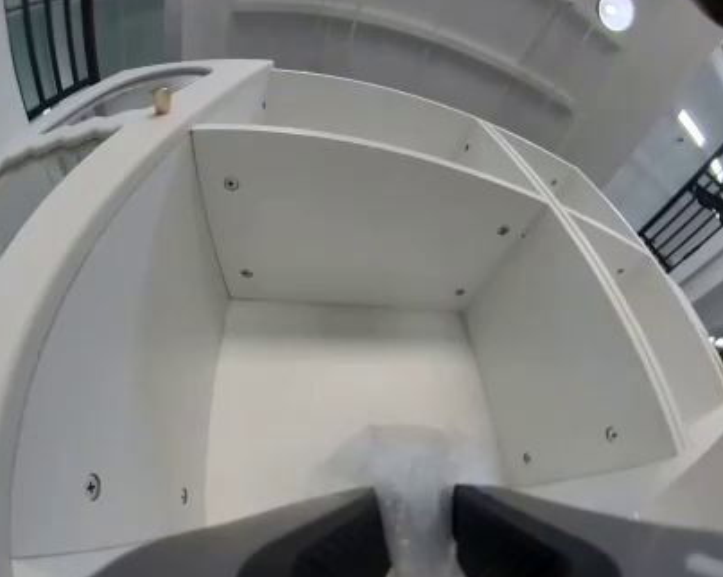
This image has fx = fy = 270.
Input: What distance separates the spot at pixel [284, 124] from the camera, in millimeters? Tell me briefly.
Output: The spot at pixel [284, 124] is at a depth of 517 mm.
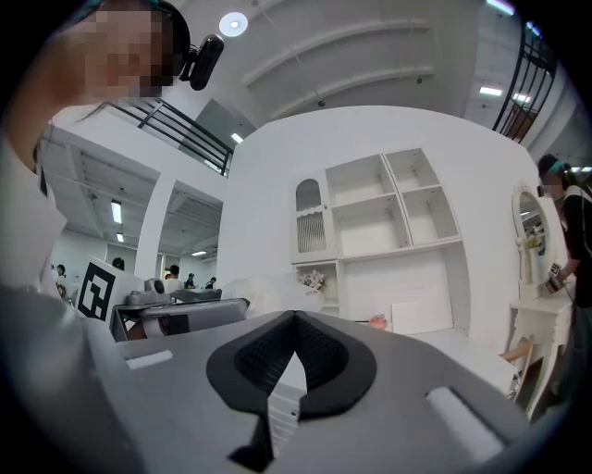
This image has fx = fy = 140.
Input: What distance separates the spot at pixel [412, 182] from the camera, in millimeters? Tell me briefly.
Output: The spot at pixel [412, 182] is at a depth of 851 mm.
